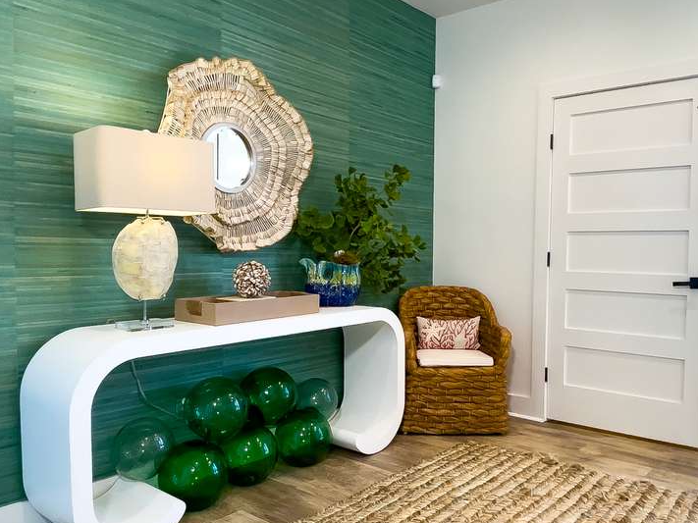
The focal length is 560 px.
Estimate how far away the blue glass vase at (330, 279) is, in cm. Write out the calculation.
Endpoints: (305, 282), (360, 282)
Actual span ≈ 28.8 cm
Apparent span = 360 - 305 = 55 px
Distance = focal length · actual span / apparent span = 560 · 28.8 / 55 = 293.2 cm
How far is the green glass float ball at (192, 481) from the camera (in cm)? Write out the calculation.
Endpoints: (156, 476), (227, 476)
Actual span ≈ 27.3 cm
Apparent span = 227 - 156 = 71 px
Distance = focal length · actual span / apparent span = 560 · 27.3 / 71 = 215.3 cm
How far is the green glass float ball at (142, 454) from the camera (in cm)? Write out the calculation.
Endpoints: (142, 418), (142, 481)
Actual span ≈ 24.7 cm
Apparent span = 481 - 418 = 63 px
Distance = focal length · actual span / apparent span = 560 · 24.7 / 63 = 219.6 cm
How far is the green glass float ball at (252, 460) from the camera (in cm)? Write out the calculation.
Endpoints: (249, 429), (249, 485)
Actual span ≈ 24.1 cm
Apparent span = 485 - 429 = 56 px
Distance = focal length · actual span / apparent span = 560 · 24.1 / 56 = 241.0 cm
